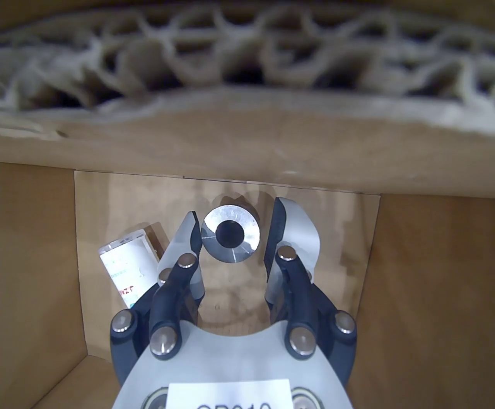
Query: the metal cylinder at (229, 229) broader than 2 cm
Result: Yes
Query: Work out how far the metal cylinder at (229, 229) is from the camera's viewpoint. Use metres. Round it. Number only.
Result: 0.11
